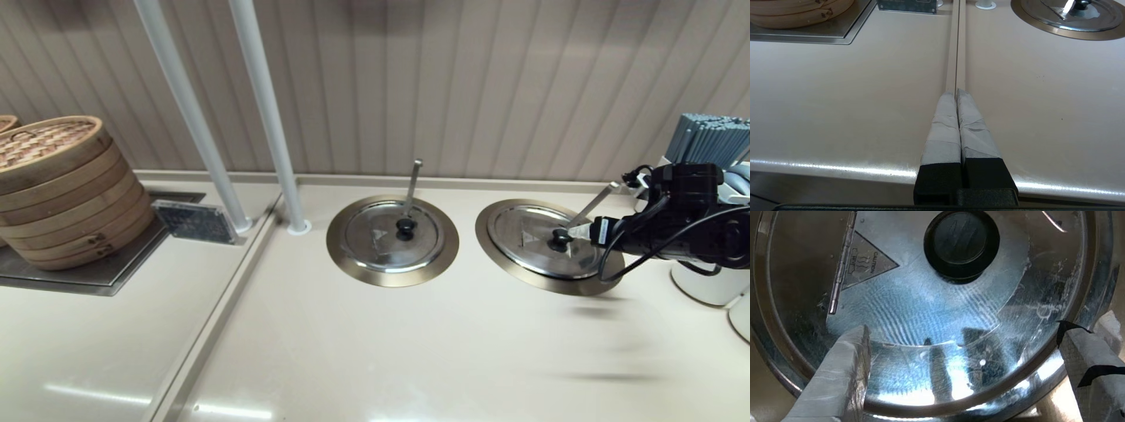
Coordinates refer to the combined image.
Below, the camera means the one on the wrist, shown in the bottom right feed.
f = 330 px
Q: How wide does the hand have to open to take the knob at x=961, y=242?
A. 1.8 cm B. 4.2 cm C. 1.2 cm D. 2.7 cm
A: B
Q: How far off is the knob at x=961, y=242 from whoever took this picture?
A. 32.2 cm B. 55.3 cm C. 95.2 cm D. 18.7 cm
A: D
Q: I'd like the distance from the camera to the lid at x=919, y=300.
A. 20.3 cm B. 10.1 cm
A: A
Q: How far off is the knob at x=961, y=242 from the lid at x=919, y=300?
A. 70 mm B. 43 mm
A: B
